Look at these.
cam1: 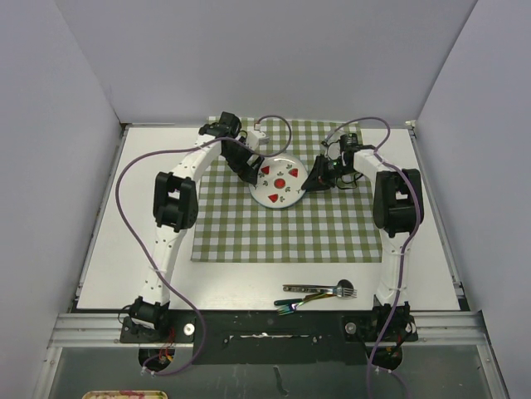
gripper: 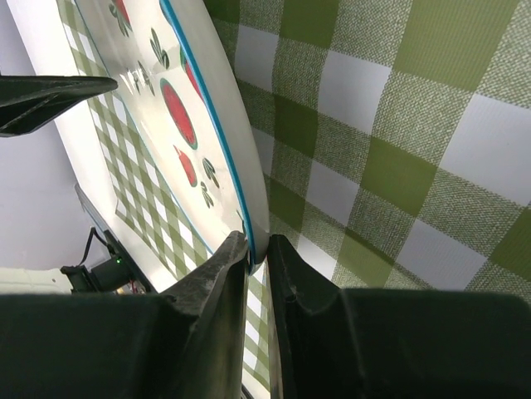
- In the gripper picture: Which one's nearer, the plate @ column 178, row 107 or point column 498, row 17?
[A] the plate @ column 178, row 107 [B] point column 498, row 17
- B
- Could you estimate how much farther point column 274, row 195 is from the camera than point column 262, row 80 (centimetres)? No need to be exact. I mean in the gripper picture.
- 3 centimeters
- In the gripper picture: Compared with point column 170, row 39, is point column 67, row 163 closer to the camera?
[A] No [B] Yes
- A
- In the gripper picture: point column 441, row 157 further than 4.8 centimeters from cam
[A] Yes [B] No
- A
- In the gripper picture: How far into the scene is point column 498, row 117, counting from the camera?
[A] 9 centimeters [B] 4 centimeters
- A
